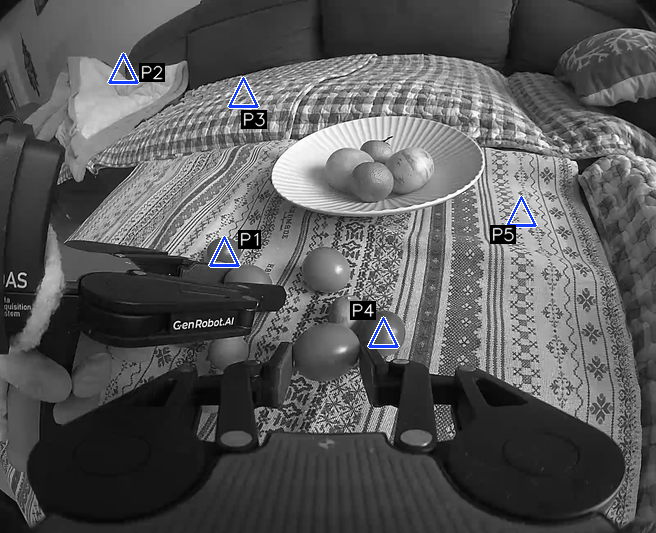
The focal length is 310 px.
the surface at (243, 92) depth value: 52.6 cm
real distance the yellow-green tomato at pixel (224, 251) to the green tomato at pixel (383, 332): 16.2 cm
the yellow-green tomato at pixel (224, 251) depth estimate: 26.0 cm
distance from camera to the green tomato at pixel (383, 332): 17.0 cm
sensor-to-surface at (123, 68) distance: 110.1 cm
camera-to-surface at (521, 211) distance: 24.2 cm
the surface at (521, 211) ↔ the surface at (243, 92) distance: 55.3 cm
